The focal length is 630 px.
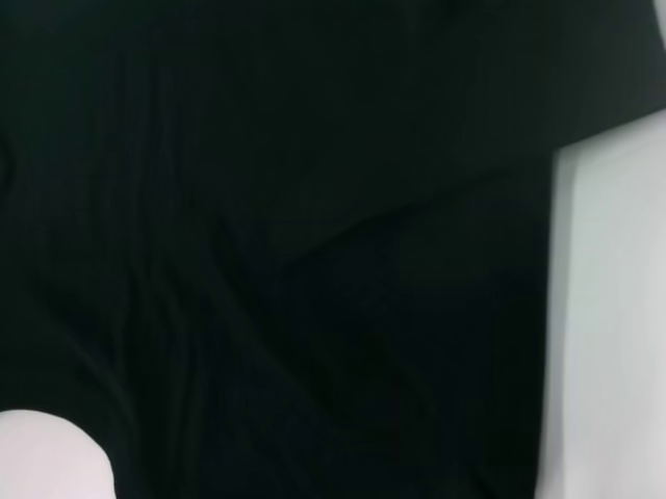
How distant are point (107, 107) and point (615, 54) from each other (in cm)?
28.6

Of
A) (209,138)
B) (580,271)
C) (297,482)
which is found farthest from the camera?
(209,138)

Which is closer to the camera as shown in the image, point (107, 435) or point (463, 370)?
point (463, 370)

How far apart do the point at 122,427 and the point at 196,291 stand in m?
0.08

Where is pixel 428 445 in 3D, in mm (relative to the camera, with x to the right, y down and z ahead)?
(34, 74, 242)

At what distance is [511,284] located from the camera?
0.23 metres

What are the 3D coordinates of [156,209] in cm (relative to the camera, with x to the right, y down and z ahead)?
(-9.9, -2.3, 34.4)

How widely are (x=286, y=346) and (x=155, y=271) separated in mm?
97

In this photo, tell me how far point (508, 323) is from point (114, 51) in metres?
0.29

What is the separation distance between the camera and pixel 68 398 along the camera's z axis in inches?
13.88

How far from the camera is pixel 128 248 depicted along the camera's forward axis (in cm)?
35.1

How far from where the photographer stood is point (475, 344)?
0.782 ft

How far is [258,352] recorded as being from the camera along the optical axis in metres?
0.29

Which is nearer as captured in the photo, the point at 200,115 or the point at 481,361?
the point at 481,361

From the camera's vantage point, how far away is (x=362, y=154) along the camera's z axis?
275 mm

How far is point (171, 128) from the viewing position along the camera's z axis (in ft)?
1.14

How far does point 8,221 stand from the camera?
415mm

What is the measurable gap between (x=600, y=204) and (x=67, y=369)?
0.956 feet

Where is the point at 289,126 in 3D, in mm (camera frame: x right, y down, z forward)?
(-24, -60, 301)

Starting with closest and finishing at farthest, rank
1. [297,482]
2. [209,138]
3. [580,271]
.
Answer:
[580,271], [297,482], [209,138]

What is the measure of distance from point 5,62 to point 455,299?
0.39 metres

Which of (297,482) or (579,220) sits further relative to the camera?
(297,482)

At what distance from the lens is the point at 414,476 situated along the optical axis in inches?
9.53
